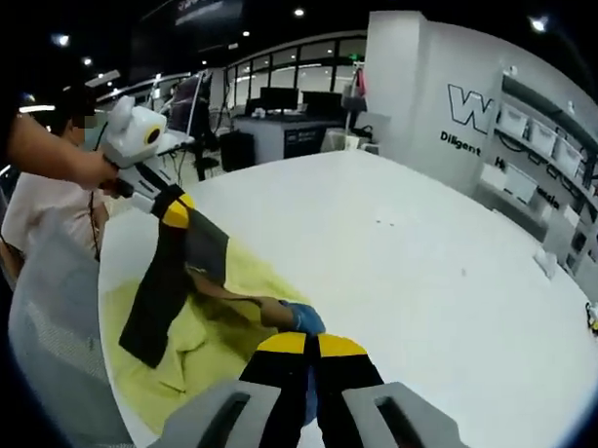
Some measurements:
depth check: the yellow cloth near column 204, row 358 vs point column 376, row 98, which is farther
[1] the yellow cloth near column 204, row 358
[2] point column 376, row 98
2
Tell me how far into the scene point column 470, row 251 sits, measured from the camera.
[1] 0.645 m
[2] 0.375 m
2
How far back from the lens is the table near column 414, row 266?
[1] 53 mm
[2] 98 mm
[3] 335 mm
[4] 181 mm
3
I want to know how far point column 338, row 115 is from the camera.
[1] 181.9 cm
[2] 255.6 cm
2
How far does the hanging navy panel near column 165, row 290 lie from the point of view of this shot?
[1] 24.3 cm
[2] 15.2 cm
1
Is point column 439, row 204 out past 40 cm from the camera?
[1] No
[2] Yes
2
